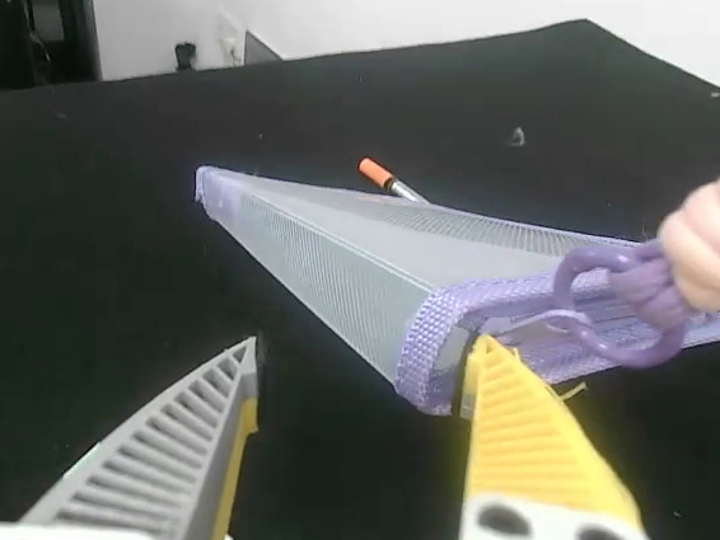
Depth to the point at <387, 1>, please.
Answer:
36.8 in
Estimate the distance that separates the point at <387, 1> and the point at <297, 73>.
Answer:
20.6 in
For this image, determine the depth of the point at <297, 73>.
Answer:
19.5 in
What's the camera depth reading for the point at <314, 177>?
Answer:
15.0 in
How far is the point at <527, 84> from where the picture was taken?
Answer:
21.1 in
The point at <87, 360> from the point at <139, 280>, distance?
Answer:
2.1 in
